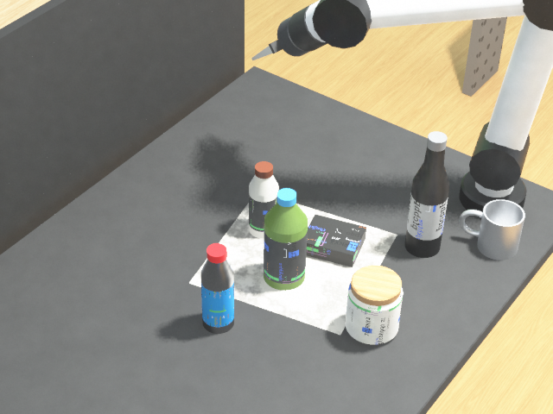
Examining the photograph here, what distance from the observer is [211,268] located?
1.68 m

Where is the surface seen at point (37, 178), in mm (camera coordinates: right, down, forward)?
(-409, -48, 1938)

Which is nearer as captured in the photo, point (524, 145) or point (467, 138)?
point (524, 145)

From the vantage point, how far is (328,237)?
6.186 ft

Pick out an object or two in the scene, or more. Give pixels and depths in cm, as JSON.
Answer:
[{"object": "box", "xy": [334, 240], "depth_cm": 188.1}]

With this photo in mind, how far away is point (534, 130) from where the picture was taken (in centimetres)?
351.9

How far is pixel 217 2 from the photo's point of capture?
2.18 m

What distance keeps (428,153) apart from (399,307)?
0.826 ft

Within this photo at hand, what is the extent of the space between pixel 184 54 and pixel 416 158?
0.48 meters

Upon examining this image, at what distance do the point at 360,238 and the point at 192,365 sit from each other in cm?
37.3

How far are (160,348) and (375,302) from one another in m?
0.34

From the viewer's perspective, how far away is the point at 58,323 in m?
1.76

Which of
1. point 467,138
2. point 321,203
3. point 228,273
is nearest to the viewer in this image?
point 228,273

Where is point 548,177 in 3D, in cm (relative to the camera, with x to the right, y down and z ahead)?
(80.4, -8.8, 334.5)

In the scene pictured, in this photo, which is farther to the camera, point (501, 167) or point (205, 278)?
point (501, 167)

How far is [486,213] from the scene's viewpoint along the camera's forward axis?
6.224ft

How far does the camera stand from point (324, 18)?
1726 mm

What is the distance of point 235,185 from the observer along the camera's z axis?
2.03m
